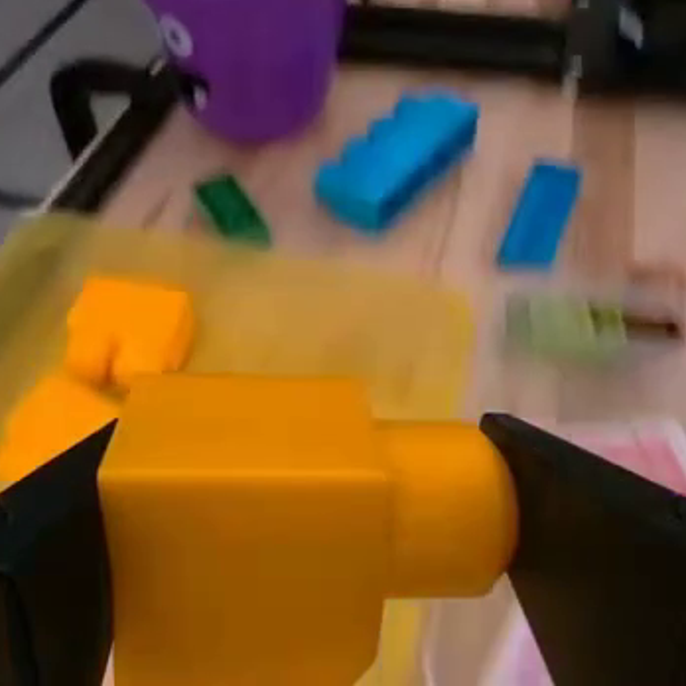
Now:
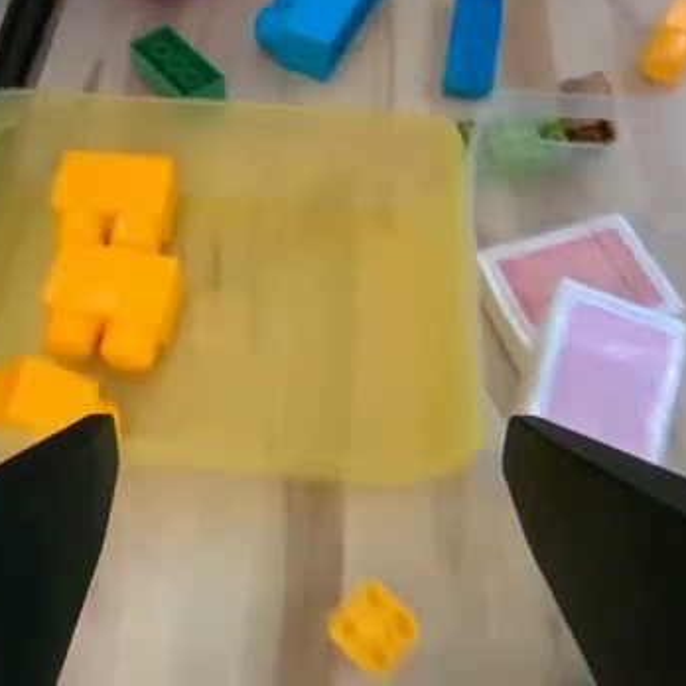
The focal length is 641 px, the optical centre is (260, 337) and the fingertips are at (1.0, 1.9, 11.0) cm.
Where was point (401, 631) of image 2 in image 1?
out of view
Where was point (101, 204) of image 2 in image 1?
[111, 329]
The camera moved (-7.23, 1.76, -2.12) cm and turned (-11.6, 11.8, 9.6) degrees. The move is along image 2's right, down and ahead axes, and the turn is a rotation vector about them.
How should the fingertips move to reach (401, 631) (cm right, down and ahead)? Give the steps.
Same point in image 1: out of view, so can't triangulate
Depth by eye ≈ 26.7 cm
Right of the camera ≈ 5.9 cm
Down from the camera ≈ 12.4 cm
From the fingertips = (right, down, depth) - fingertips = (5.9, 12.4, 26.7) - (1.0, 1.9, 11.0) = (4.9, 10.5, 15.7) cm
Would the fingertips close on that exact spot? no
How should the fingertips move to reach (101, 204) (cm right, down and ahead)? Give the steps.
Same point in image 1: (111, 329)
Lens distortion: small
Without the rotation = (111, 329) rotated by (11.6, -11.8, -9.6) degrees = (-53, 231)
Parallax in x = -53 - 101 = -154 px
Pixels from centre = -53 - 260 = -313 px
Depth = (focal length * move right - pixels from centre * move ahead) / parallax = (641 * (-7.23) - (-313) * (-2.12)) / (-154) = (-4634.43 - 663.56) / (-154) = -5297.99 / (-154) = 34.4 cm
Right of the camera = (x - centre x) * depth / focal length = (101 - 260) * 34.4 / 641 = -8.5 cm
Down from the camera = (y - centre y) * depth / focal length = (204 - 337) * 34.4 / 641 = -7.1 cm
From the fingertips = (right, down, depth) - fingertips = (-8.5, -7.1, 34.4) - (1.0, 1.9, 11.0) = (-9.5, -9.0, 23.4) cm
Would the fingertips close on that exact spot? no
